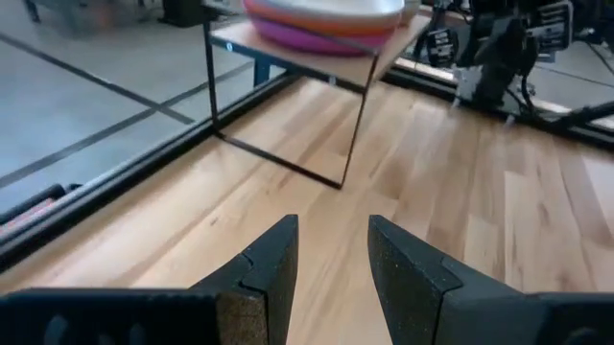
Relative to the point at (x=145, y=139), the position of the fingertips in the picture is lower.
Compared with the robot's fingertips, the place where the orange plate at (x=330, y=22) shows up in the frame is higher.
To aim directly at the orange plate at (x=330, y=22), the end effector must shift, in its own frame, up.
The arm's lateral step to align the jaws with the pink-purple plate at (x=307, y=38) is 1.3cm to the left.
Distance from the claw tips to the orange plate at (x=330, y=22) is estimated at 26.1cm.
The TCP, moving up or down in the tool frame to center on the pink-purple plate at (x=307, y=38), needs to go 7.9cm up.
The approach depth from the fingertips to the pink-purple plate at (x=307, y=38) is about 25.2cm.
